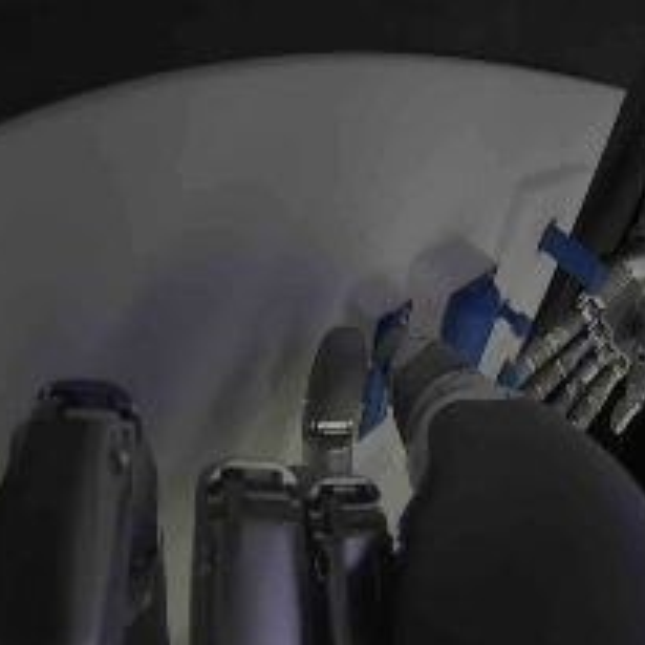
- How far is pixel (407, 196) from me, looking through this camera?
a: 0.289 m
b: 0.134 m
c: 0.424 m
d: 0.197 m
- b
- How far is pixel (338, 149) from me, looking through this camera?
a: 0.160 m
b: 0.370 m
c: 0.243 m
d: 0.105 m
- d
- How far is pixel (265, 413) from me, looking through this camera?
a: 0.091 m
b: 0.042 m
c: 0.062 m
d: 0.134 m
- d
